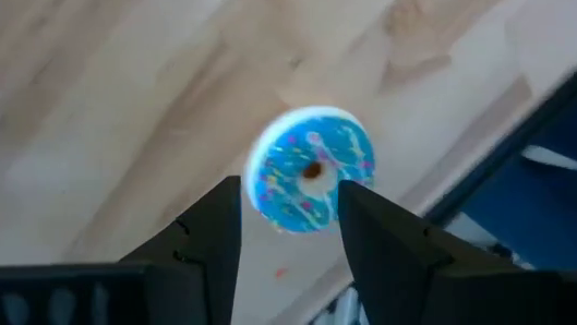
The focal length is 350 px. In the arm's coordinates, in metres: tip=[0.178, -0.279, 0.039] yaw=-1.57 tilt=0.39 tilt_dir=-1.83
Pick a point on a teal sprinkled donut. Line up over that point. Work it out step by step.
Teal sprinkled donut: at (309, 183)
Going straight down, the gripper lands at: (275, 168)
Gap right in the image ≈ 0.012 m
Gap up in the image ≈ -0.008 m
Image right, in the arm's axes = (cos(yaw), sin(yaw)) = (cos(-1.57), sin(-1.57)) = (0.001, -1.000)
Image up, in the arm's axes = (-sin(yaw), cos(yaw)) = (1.000, 0.001)
Move = gap right × image right + gap up × image up = 0.012 × (0.001, -1.000) + (-0.008) × (1.000, 0.001) = (-0.008, -0.012) m
Goal = tip + move = (0.178, -0.279) + (-0.008, -0.012) = (0.170, -0.291) m
Length of the move = √((-0.008)² + (-0.012)²) = 0.014 m
Already lined up (within 0.02 m)? 0.014 < 0.02, so yes
